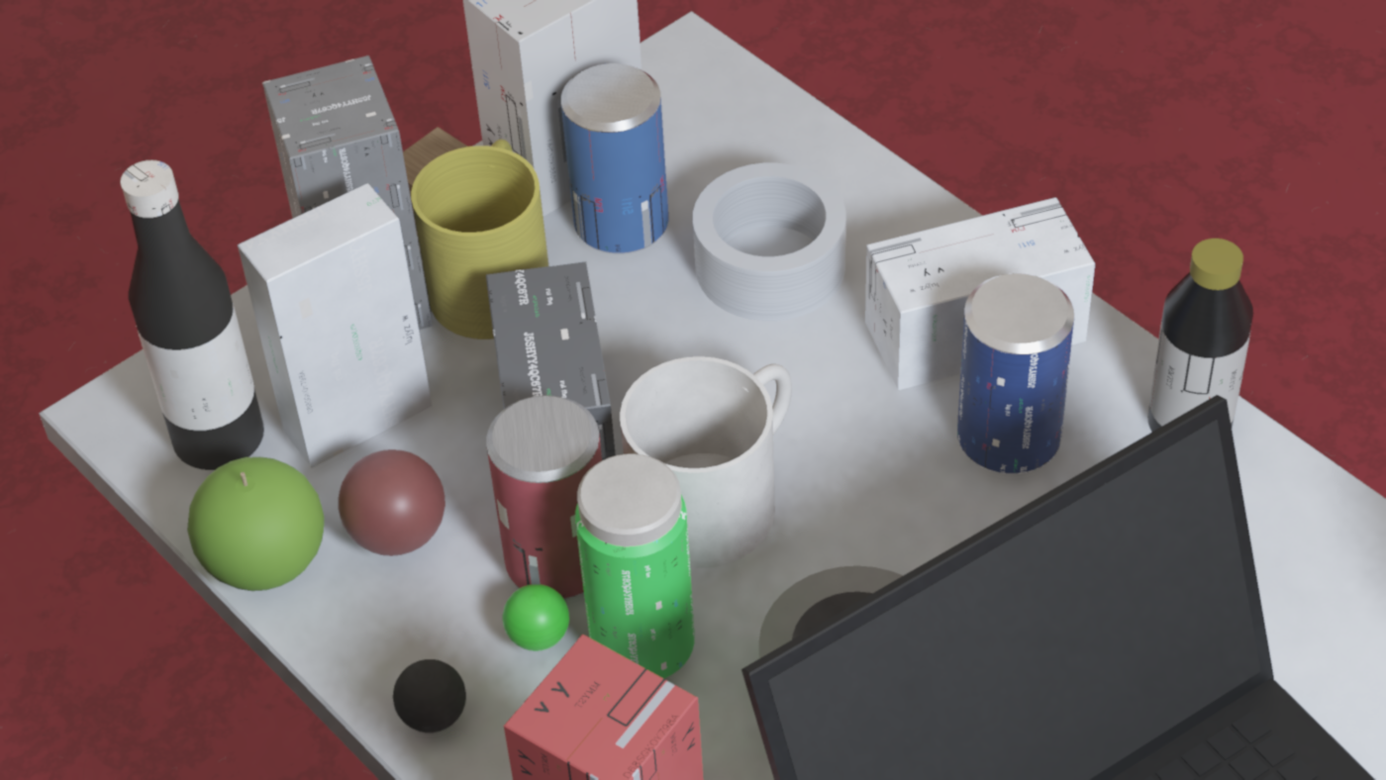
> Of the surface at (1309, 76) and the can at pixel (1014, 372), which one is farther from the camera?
the surface at (1309, 76)
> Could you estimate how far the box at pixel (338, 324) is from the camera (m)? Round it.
I'd estimate 1.6 meters.
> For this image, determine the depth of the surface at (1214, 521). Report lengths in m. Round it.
Looks like 1.4 meters.
